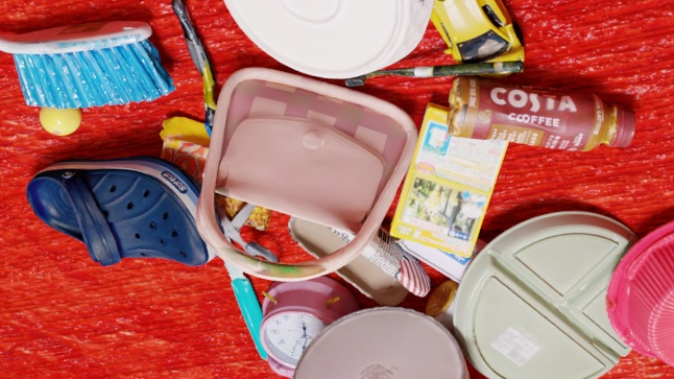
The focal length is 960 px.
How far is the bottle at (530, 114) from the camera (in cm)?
90.7
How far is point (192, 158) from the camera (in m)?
0.987
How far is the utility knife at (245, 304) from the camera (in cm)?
113.9
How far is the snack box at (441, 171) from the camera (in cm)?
95.9
